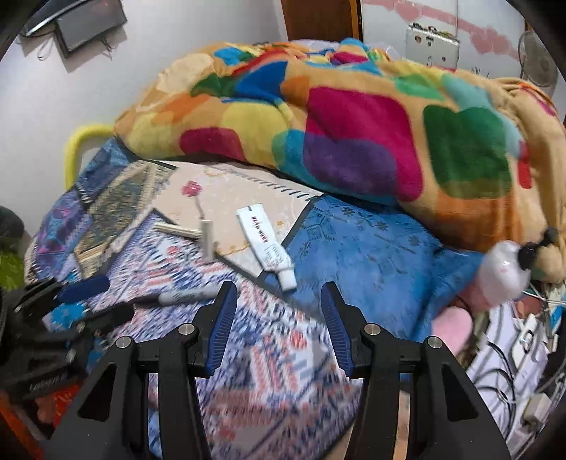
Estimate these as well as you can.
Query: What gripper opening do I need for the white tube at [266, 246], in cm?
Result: Around 2.5 cm, I'd say.
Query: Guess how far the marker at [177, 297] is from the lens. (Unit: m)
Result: The camera is 0.193 m from the marker at [177, 297].
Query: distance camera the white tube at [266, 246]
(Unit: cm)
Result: I'd estimate 20.5 cm.
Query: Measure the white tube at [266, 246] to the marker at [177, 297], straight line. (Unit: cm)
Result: I get 10.2 cm.
